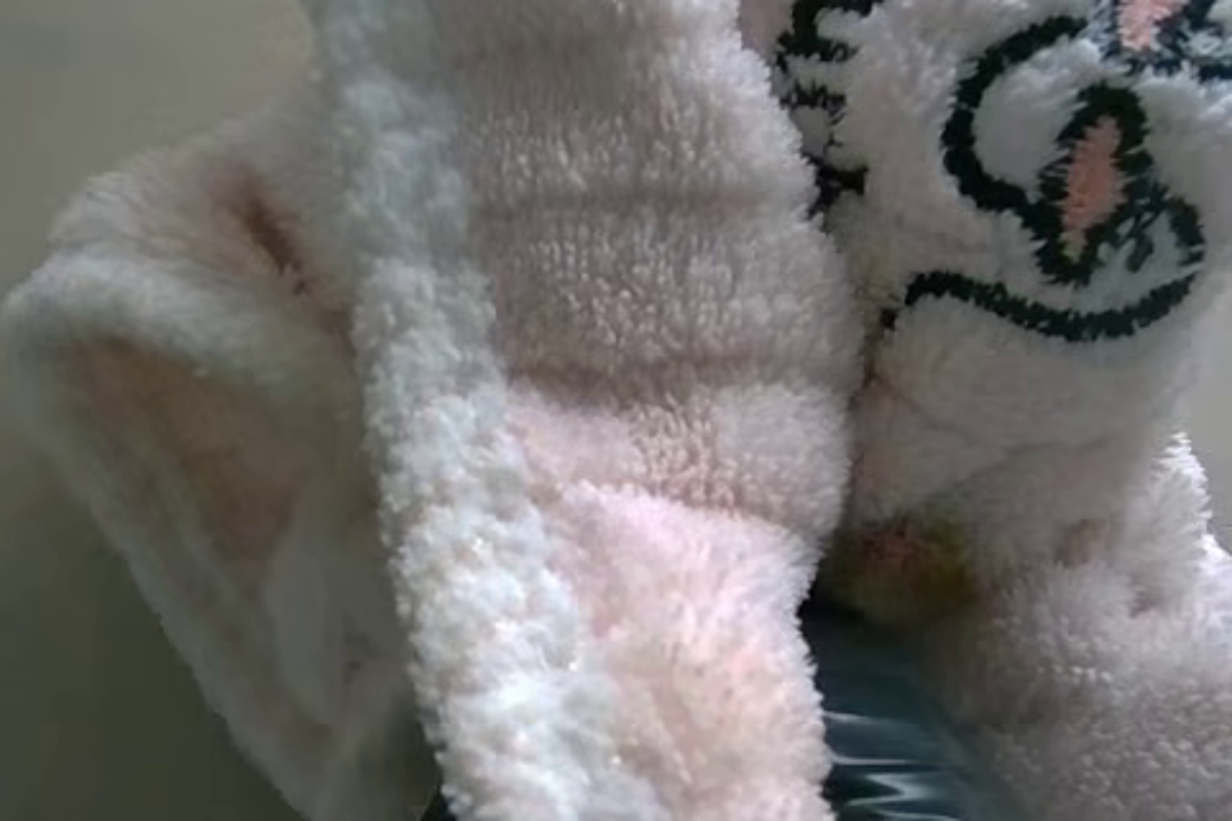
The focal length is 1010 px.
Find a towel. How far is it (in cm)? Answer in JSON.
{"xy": [670, 264], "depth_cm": 6.2}
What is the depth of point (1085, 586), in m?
0.080
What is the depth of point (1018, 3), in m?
0.061
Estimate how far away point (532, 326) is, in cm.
6.2
